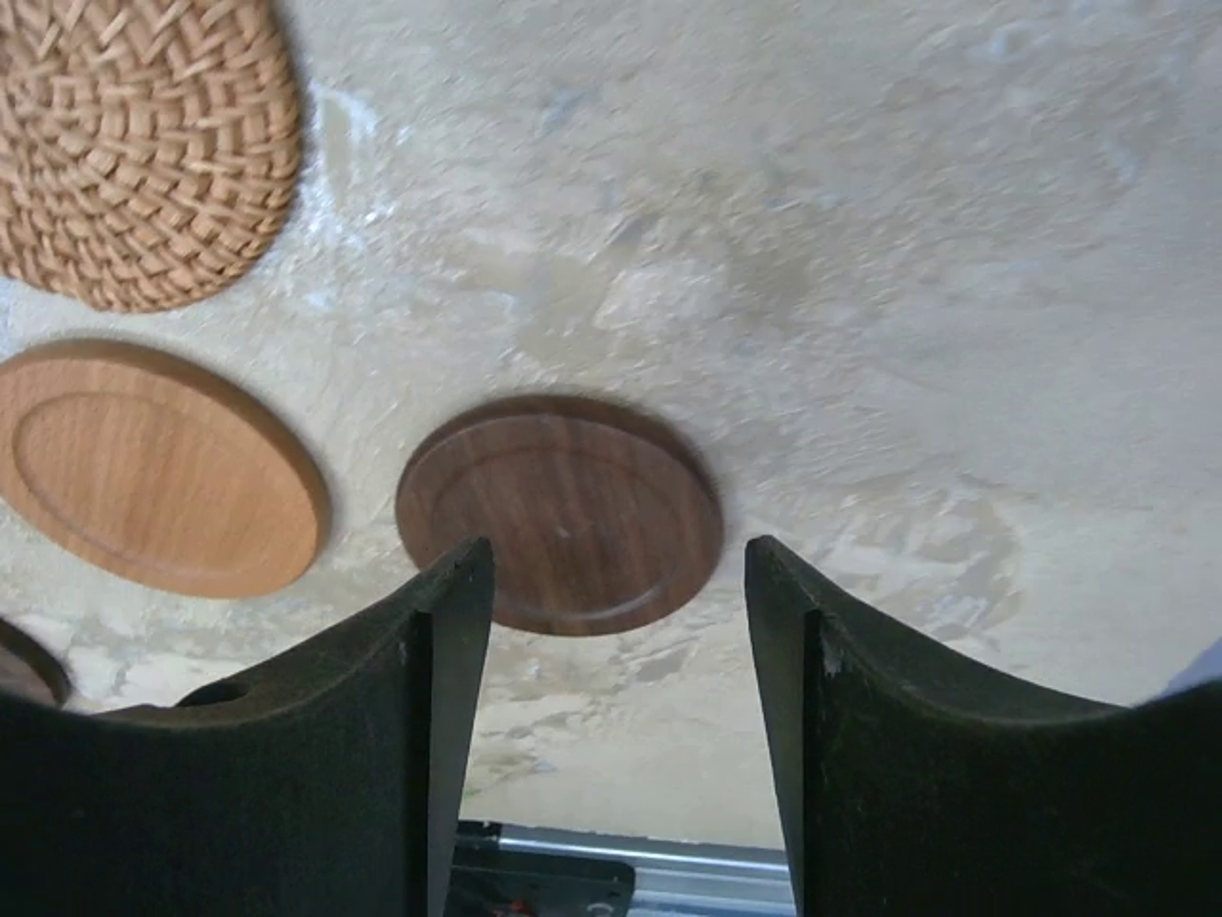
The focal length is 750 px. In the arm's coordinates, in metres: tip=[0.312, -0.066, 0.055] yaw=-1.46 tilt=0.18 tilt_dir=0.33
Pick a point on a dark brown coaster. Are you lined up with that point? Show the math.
Dark brown coaster: pixel (596, 507)
Where the gripper would land: (626, 421)
Error right in the image ≈ -0.008 m
Error up in the image ≈ -0.028 m
Image right, in the arm's axes = (cos(yaw), sin(yaw)) = (cos(-1.46), sin(-1.46)) = (0.111, -0.994)
Image up, in the arm's axes = (-sin(yaw), cos(yaw)) = (0.994, 0.111)
Move = error right × image right + error up × image up = -0.008 × (0.111, -0.994) + (-0.028) × (0.994, 0.111) = (-0.029, 0.005) m
Goal = tip + move = (0.312, -0.066) + (-0.029, 0.005) = (0.283, -0.061) m
Length of the move = √((-0.029)² + 0.005²) = 0.029 m
Lined up (within 0.02 m)? 0.029 ≥ 0.02, so no
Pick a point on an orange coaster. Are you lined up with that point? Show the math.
Orange coaster: pixel (146, 463)
Where the gripper would land: (626, 421)
Error right in the image ≈ -0.127 m
Error up in the image ≈ -0.016 m
Image right, in the arm's axes = (cos(yaw), sin(yaw)) = (cos(-1.46), sin(-1.46)) = (0.111, -0.994)
Image up, in the arm's axes = (-sin(yaw), cos(yaw)) = (0.994, 0.111)
Move = error right × image right + error up × image up = -0.127 × (0.111, -0.994) + (-0.016) × (0.994, 0.111) = (-0.030, 0.124) m
Goal = tip + move = (0.312, -0.066) + (-0.030, 0.124) = (0.282, 0.058) m
Length of the move = √((-0.030)² + 0.124²) = 0.128 m
Lined up (within 0.02 m)? 0.128 ≥ 0.02, so no
